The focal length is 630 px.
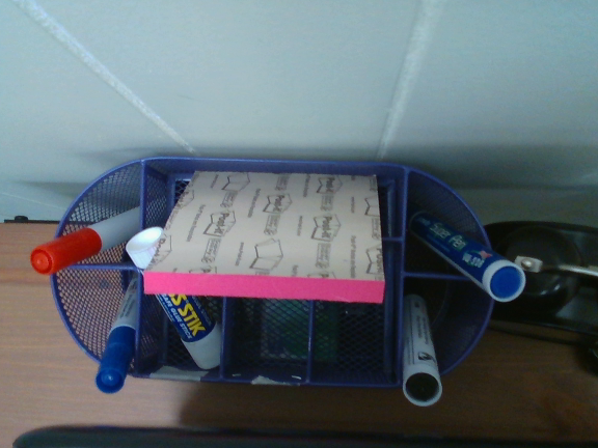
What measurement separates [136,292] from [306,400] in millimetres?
131

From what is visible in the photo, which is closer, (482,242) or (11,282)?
(482,242)

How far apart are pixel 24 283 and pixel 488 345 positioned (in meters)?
0.303

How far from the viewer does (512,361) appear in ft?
1.295

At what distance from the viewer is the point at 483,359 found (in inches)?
15.60

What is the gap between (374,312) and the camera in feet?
1.112

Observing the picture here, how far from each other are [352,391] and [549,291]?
0.504 ft

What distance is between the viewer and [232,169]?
13.35 inches

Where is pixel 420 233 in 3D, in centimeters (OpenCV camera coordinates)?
(6.7, 0.5, 34.5)

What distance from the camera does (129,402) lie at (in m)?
0.405

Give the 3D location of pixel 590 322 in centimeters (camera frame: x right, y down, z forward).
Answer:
(13.5, 4.6, 29.5)

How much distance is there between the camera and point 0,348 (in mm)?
418

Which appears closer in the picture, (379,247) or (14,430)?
(379,247)

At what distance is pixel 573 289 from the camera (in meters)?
0.291

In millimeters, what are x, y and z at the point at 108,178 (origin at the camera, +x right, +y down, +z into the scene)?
(-98, -23, 327)

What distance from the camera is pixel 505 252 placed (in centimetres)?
30.8

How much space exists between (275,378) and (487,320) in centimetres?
10.8

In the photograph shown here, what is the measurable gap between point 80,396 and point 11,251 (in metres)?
0.107

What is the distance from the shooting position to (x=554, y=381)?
0.393 metres

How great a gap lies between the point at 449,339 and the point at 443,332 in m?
0.012

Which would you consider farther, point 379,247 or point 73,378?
point 73,378
